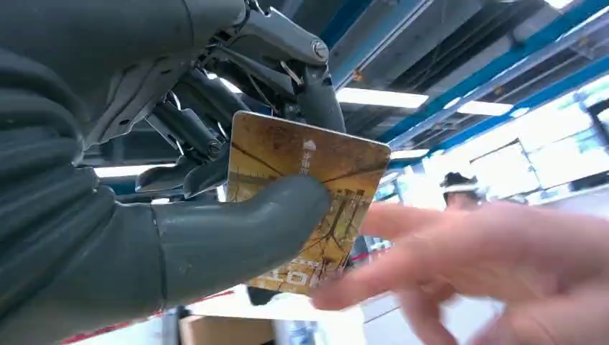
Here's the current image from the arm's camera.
Estimate the distance from the camera to the spot at (478, 319).
Answer:
0.319 m
Along the viewing direction, how far away is the spot at (276, 307)?
Answer:
0.431 m
I'm wondering how far the spot at (478, 319) is from the spot at (276, 307).
Answer:
0.251 m
